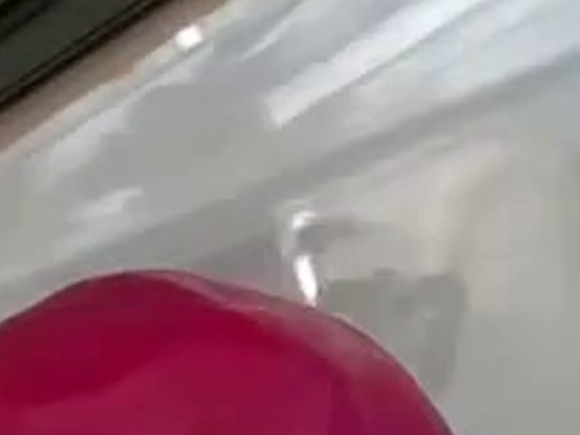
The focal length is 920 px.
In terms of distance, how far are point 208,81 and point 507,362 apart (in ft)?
0.25

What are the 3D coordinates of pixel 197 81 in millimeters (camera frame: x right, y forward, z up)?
(-18, 177, 25)

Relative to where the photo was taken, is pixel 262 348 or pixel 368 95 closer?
pixel 262 348

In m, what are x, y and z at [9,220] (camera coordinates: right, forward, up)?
(-0.054, 0.174, 0.000)

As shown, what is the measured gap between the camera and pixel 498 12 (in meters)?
0.18

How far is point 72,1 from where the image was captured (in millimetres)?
164

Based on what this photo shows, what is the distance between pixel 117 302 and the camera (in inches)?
3.22

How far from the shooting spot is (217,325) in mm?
78

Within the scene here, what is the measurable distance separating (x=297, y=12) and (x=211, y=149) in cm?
2.9

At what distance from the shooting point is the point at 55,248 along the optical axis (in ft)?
0.57

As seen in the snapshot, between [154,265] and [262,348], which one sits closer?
[262,348]

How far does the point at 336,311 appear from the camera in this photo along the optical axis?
18.2 cm

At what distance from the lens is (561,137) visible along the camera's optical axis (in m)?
0.18

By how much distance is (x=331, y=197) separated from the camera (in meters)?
0.18

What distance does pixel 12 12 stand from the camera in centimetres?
16.2

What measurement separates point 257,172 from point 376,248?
0.087 feet

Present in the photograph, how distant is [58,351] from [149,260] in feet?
0.33

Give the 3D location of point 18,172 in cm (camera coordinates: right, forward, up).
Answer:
(-5.2, 17.3, 0.9)

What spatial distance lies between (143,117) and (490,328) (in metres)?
0.08

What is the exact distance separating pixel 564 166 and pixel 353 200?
37 mm
